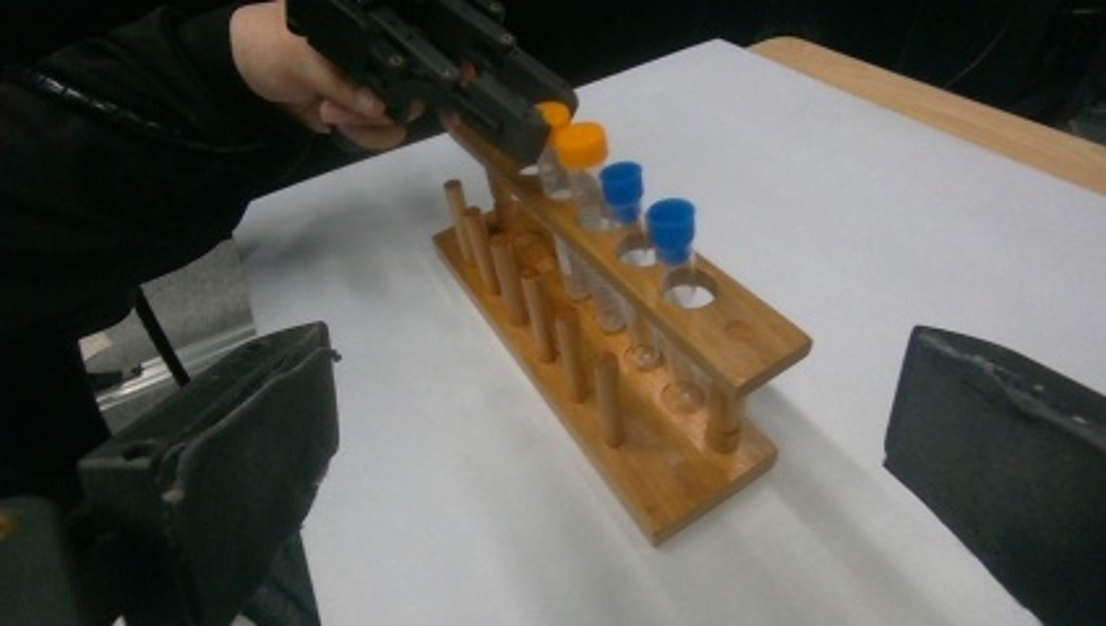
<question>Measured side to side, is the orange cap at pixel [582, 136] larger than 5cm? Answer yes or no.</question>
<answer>no</answer>
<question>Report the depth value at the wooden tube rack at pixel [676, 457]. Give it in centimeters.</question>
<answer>~25cm</answer>
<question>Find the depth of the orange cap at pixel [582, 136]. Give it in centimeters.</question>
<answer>~23cm</answer>
